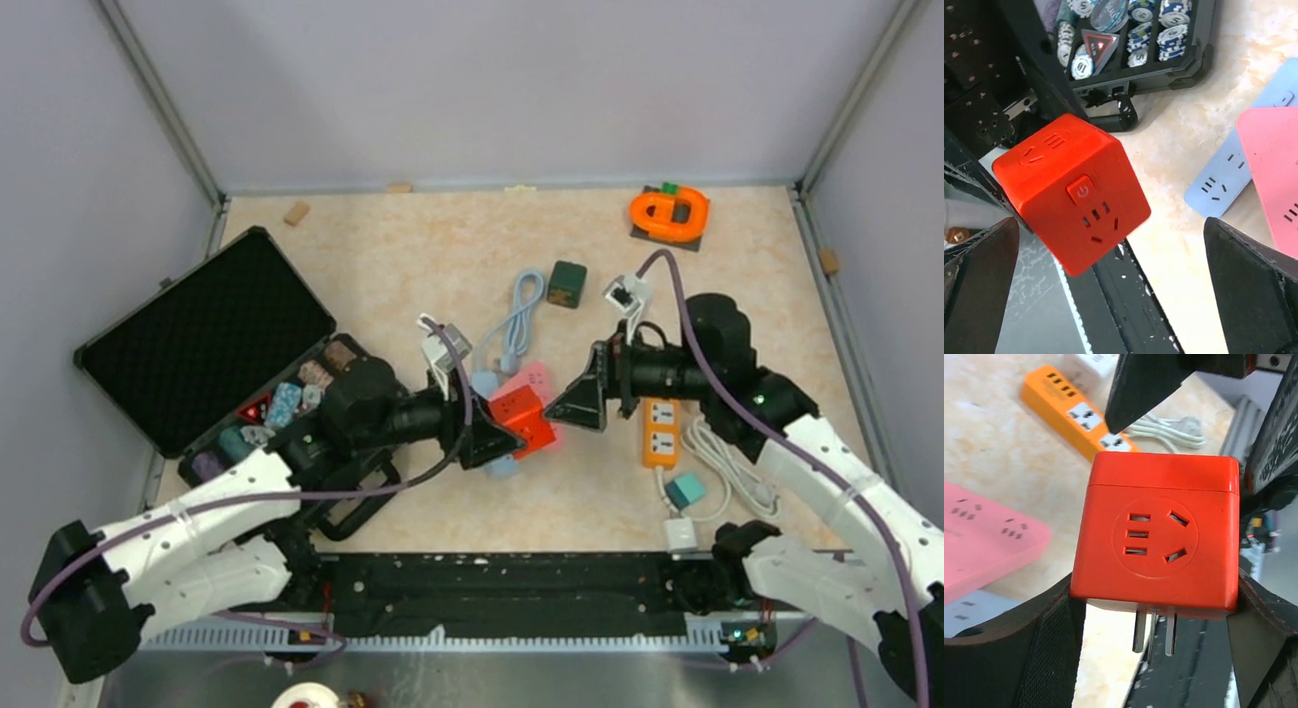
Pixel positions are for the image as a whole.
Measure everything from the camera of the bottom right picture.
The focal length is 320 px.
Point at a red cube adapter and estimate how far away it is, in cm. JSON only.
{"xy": [1157, 535], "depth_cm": 11.4}
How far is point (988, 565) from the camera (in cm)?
25.4
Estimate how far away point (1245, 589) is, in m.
0.114
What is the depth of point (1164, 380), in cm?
19.5
